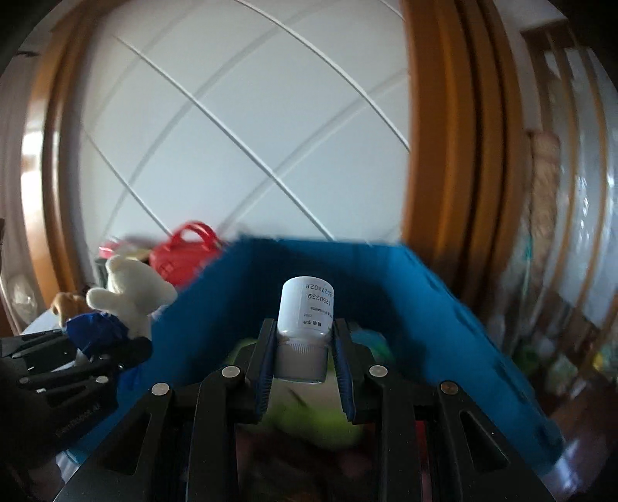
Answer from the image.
Guess how far the small white bottle is from the lens.
=> 12 cm
The small white bottle: how wide?
=> 3 cm
